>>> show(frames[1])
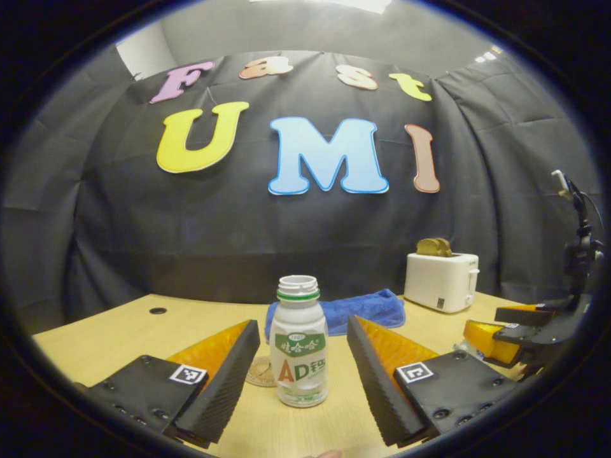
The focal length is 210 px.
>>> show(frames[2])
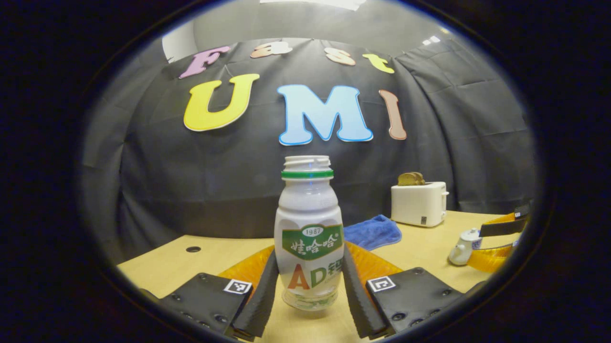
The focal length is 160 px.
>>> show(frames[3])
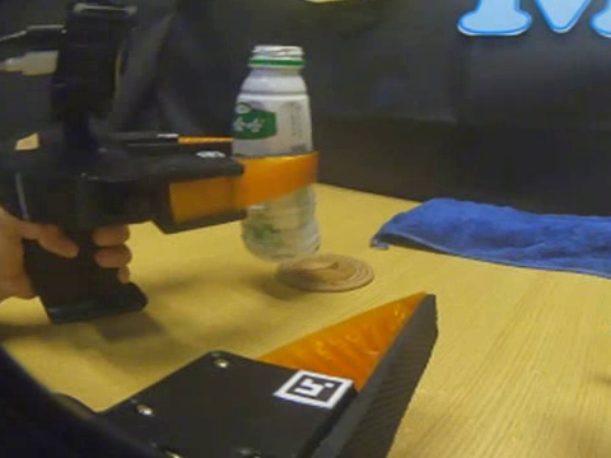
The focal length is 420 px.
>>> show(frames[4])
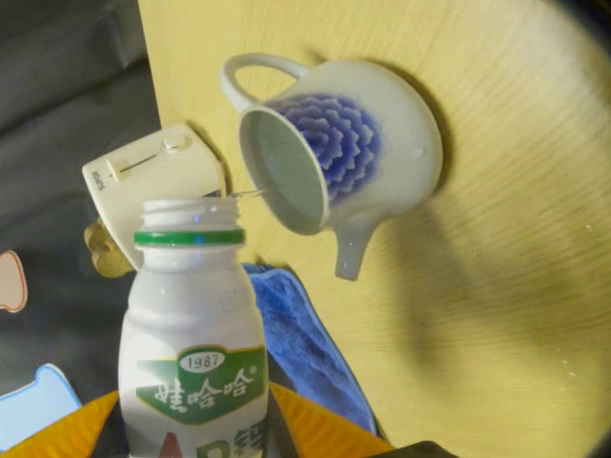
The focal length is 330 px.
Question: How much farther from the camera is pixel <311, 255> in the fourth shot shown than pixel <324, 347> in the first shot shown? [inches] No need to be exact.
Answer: 6 in

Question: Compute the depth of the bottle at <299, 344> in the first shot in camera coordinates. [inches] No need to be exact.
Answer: 6 in

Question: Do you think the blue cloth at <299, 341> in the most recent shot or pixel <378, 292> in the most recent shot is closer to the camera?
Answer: Pixel <378, 292> in the most recent shot

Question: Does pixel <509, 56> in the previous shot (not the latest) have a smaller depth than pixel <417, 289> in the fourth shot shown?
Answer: No

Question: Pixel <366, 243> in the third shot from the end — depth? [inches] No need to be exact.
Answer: 14 in

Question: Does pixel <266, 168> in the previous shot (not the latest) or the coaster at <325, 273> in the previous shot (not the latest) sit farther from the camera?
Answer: The coaster at <325, 273> in the previous shot (not the latest)

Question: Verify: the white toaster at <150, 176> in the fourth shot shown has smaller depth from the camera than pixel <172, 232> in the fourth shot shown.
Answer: No

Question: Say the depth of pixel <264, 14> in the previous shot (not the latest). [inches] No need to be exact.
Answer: 33 in

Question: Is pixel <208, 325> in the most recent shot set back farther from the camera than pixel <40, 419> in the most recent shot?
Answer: No

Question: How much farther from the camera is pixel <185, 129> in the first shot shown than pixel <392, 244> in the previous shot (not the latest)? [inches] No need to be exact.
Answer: 3 in

